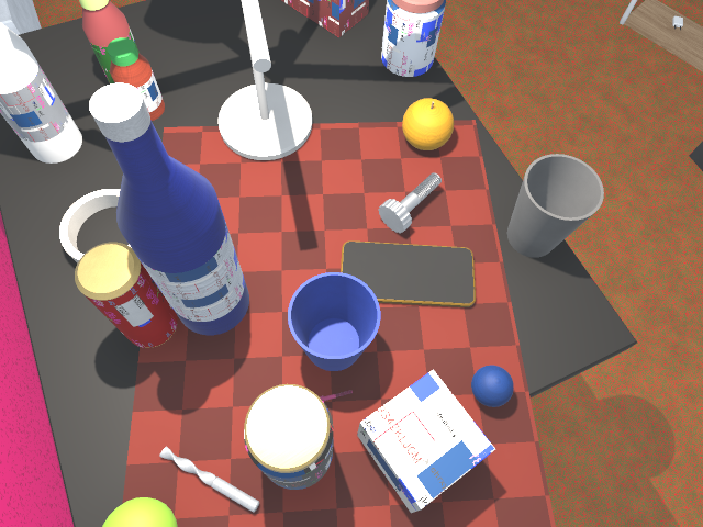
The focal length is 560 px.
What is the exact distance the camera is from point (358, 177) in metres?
0.671

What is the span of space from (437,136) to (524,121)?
4.617 feet

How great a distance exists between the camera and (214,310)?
0.525 metres

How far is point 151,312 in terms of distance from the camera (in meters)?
0.509

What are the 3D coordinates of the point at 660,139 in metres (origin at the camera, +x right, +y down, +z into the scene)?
(1.048, -0.419, 1.909)

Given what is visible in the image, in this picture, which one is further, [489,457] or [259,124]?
[259,124]

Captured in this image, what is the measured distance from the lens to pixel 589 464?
143.5 centimetres

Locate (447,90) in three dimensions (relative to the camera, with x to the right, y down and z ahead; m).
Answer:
(0.126, -0.226, 0.736)

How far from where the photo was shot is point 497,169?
0.683 meters

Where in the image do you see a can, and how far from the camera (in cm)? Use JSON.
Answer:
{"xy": [125, 294], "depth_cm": 45.9}

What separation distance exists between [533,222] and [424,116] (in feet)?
0.589

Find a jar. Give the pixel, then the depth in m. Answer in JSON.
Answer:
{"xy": [290, 436], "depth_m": 0.409}

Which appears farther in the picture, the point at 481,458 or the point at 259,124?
the point at 259,124

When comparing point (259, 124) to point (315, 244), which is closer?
point (315, 244)

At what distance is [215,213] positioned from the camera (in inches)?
16.78

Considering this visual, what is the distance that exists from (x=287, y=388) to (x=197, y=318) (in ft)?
0.504

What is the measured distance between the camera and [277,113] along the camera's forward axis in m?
0.691

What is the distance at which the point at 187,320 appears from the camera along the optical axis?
1.791 feet

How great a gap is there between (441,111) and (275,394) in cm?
38.9

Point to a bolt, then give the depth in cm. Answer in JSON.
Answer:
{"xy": [400, 211], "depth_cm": 60.9}

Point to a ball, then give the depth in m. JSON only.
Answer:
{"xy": [492, 385], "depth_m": 0.526}
